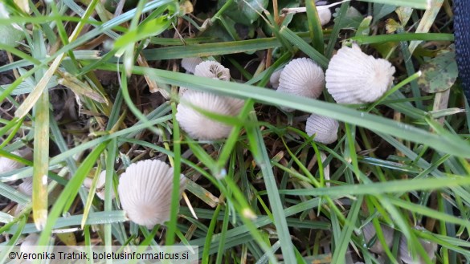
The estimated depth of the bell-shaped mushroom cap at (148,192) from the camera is 121 millimetres.
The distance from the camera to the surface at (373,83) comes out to 122 millimetres.
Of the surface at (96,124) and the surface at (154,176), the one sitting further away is the surface at (96,124).
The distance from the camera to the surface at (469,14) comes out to 135 millimetres.
